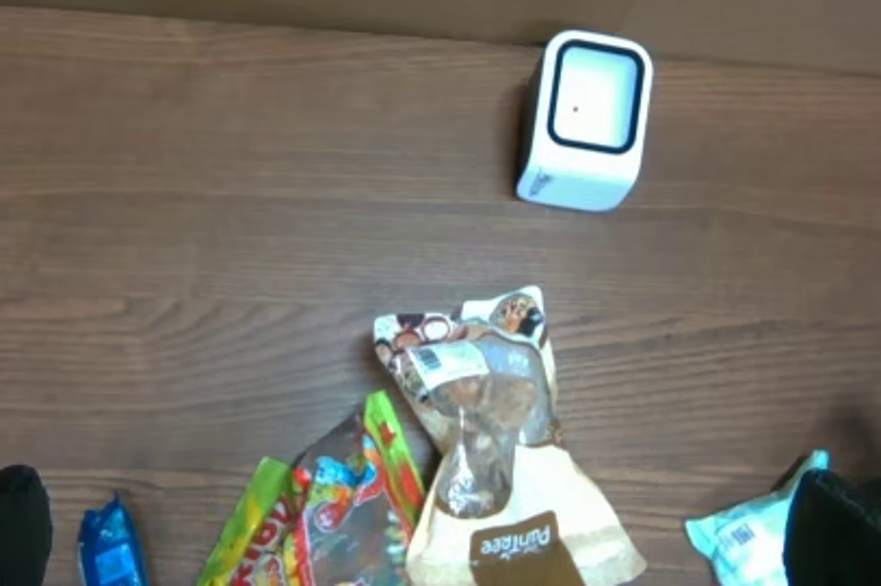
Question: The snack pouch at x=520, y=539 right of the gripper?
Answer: Yep

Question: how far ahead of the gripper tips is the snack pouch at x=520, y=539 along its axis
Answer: Roughly 27.3 centimeters

